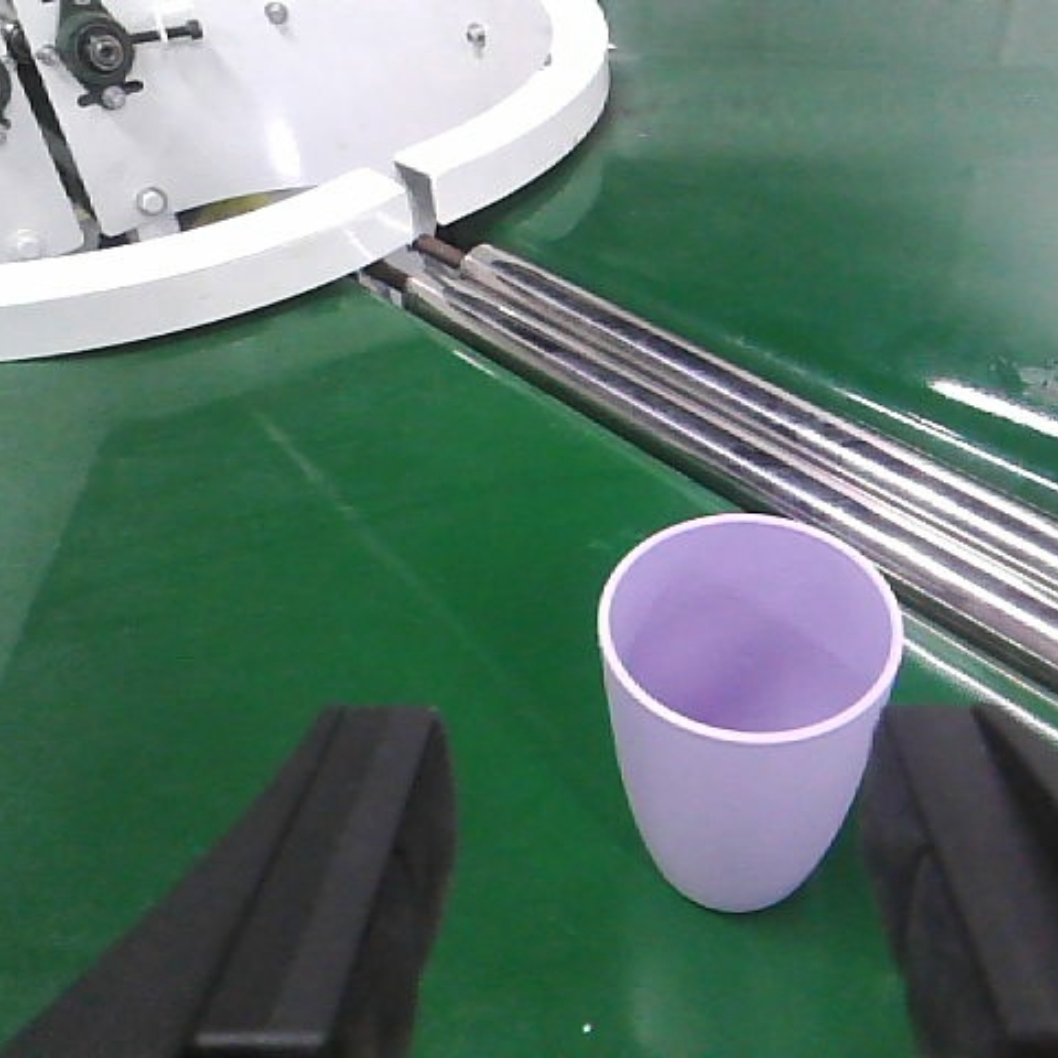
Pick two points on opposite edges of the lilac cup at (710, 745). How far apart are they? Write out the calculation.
True size: about 11.2 cm
Edge pixels: (666, 878), (787, 521)
Apparent size = sqrt((787 - 666)^2 + (878 - 521)^2) = 377 px
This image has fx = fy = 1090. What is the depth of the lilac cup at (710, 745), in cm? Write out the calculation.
Depth = focal length * true size / apparent size = 1090 * 11.2 / 377 = 32.4 cm
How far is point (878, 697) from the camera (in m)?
0.26
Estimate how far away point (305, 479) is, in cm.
47.8
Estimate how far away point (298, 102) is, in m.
1.02
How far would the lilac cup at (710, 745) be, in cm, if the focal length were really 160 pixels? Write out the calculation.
Depth = focal length * true size / apparent size = 160 * 11.2 / 377 = 4.8 cm
